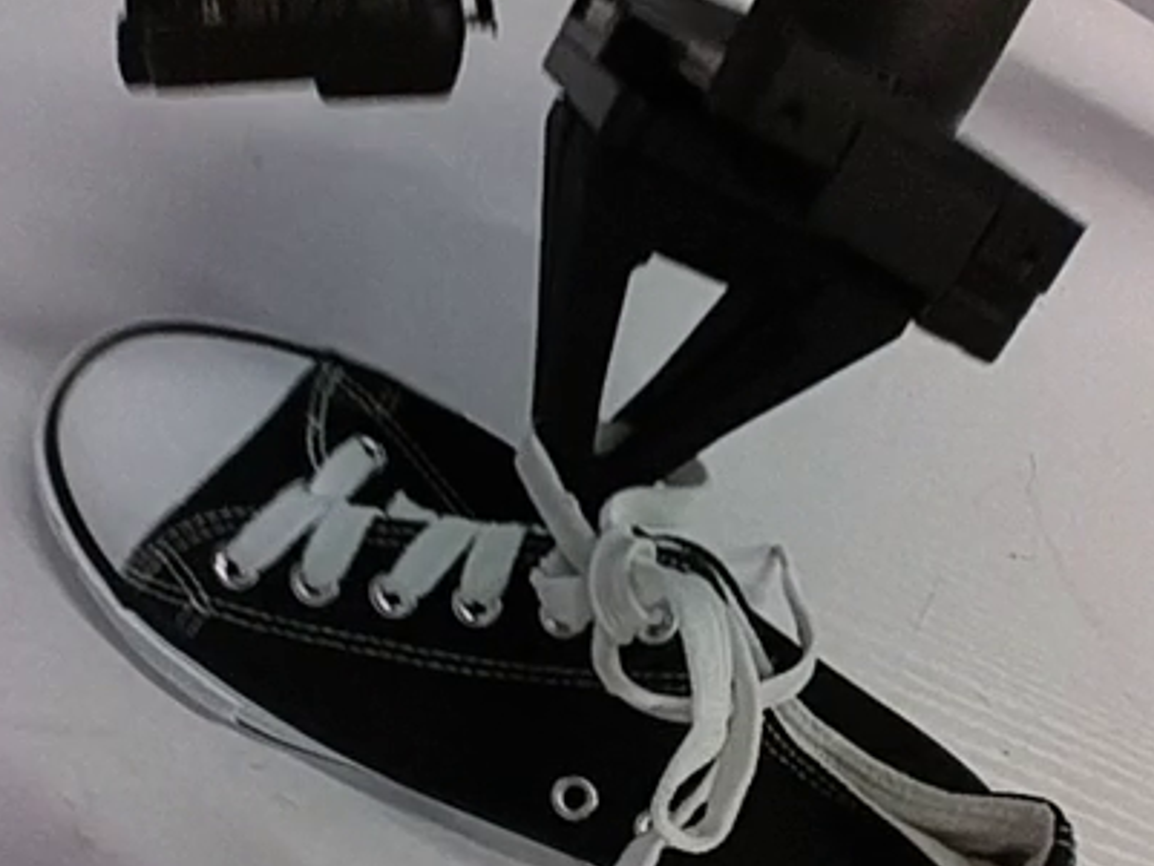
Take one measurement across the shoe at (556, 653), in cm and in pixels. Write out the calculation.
Physical size: about 7.8 cm
Opposite edges: (455, 820), (656, 491)
Size in pixels = sqrt((656 - 455)^2 + (820 - 491)^2) = 386 px
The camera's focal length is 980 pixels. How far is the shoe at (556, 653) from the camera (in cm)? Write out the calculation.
Distance from the camera = focal length * physical size / size in pixels = 980 * 7.8 / 386 = 19.8 cm
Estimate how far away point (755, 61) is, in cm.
11.4
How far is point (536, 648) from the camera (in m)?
0.191
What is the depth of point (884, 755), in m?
0.192
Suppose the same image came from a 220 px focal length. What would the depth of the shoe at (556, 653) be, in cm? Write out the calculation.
Distance from the camera = focal length * physical size / size in pixels = 220 * 7.8 / 386 = 4.4 cm
